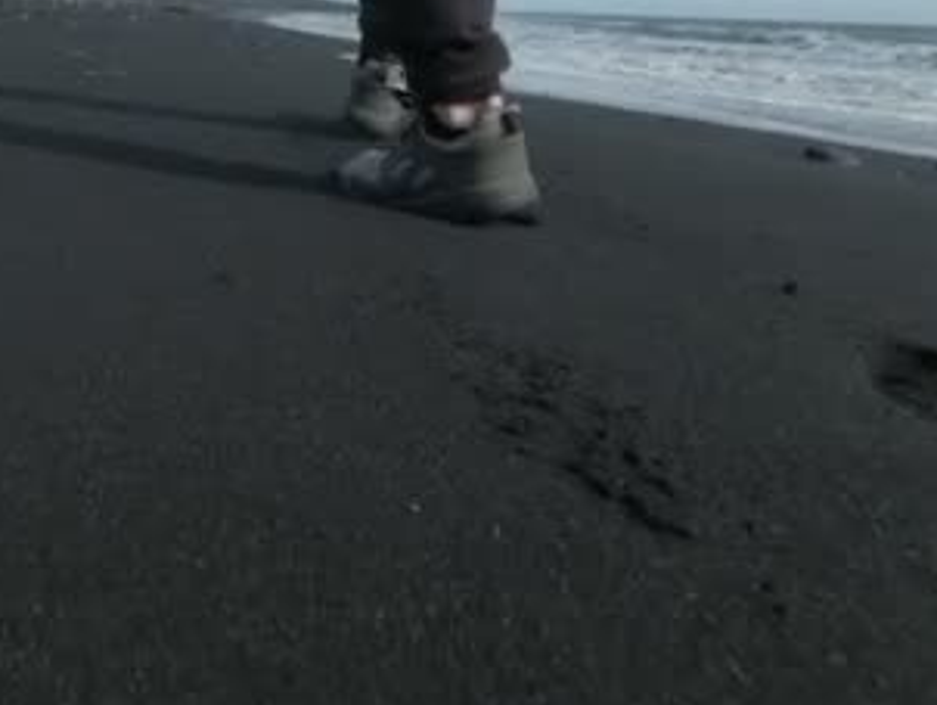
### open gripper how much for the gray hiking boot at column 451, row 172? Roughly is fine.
About 0.1m

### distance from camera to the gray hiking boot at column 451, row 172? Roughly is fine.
About 1.5m

